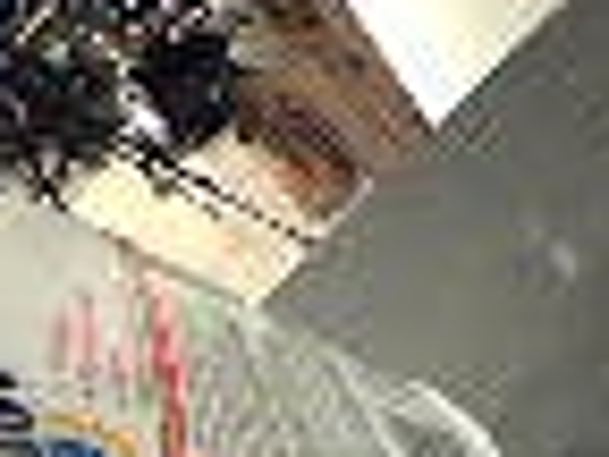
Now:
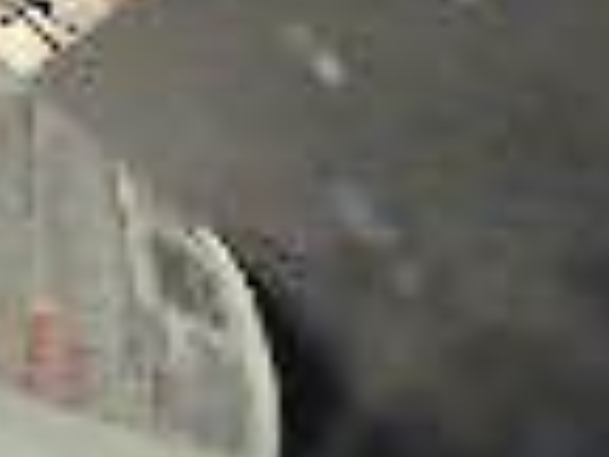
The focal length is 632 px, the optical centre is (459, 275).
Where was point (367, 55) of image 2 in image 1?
[597, 244]
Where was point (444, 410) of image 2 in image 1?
out of view
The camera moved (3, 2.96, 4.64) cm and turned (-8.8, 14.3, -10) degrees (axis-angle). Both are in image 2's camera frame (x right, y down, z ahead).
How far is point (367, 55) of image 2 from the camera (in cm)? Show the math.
Match in image 1: (597, 244)
Lens distortion: too large to triangulate
Depth by eye: about 23.5 cm
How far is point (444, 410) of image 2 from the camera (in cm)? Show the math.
Match in image 1: out of view, so can't triangulate
Depth by eye: about 16.4 cm
